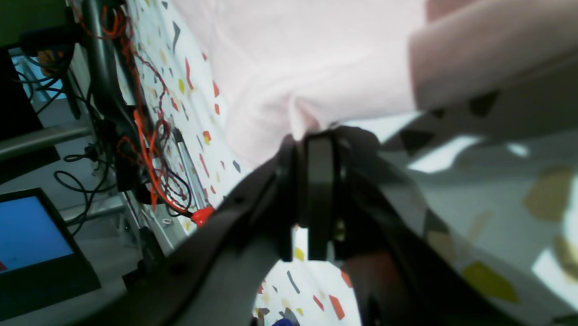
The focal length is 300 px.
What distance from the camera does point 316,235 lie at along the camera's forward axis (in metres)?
0.092

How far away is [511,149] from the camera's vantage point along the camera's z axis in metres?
0.074

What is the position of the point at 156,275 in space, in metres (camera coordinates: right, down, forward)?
(-0.027, 0.023, 0.062)

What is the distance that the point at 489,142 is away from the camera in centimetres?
7.8

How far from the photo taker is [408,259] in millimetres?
61

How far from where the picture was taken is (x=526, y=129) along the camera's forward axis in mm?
70

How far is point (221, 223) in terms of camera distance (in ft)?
0.246

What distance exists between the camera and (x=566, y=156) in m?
0.065

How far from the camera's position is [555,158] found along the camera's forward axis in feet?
0.220

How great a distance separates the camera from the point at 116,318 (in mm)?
53
